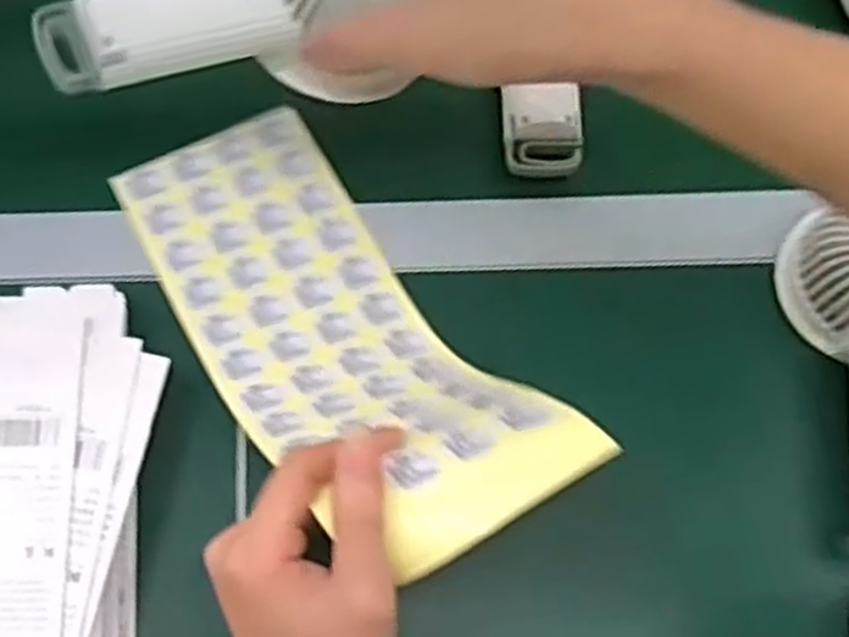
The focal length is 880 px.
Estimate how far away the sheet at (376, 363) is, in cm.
43.2
